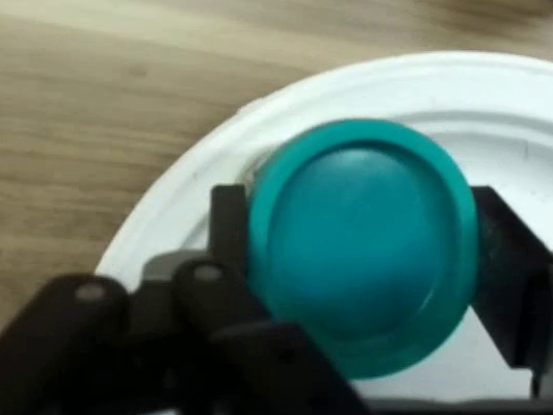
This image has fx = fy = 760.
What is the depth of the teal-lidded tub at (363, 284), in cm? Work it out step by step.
Physical size ≈ 5.1 cm
Edges: (363, 119), (363, 379)
Apparent size = 379 − 119 = 260 px
Distance = focal length × physical size ÷ apparent size = 760 × 5.1 ÷ 260 = 14.9 cm
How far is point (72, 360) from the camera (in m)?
0.10
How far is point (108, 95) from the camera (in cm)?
22.2
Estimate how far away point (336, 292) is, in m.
0.15
